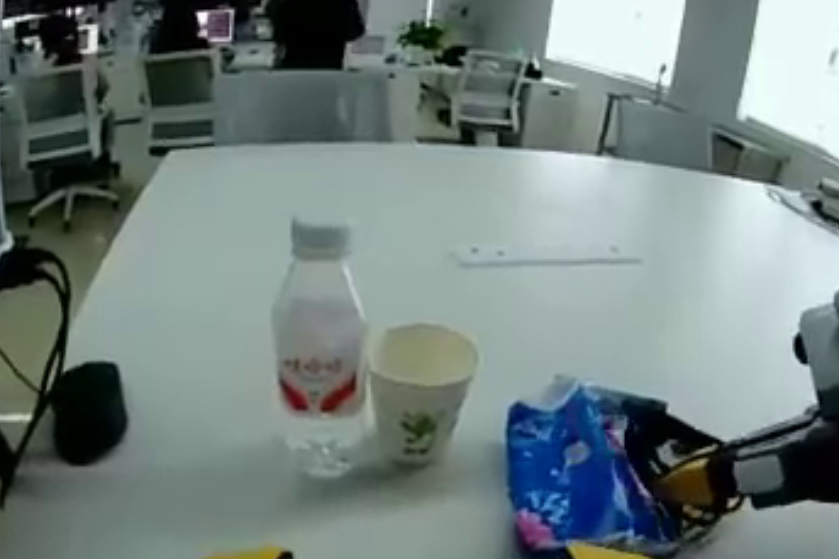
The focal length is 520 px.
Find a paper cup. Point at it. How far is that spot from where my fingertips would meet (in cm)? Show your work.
Where the fingertips would meet: pixel (414, 526), depth ≈ 12.4 cm
Paper cup: pixel (423, 362), depth ≈ 35.3 cm
Ahead = object depth − fingertip depth = 35.3 − 12.4 = 22.9 cm
Right of the fingertips ≈ 0.2 cm
Down from the fingertips ≈ -2.7 cm
Distance = √(ahead² + right² + down²) = √(22.9² + 0.2² + (-2.7)²) = 23.1 cm
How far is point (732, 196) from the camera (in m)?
1.21
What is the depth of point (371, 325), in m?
0.49
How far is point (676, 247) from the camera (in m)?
0.79
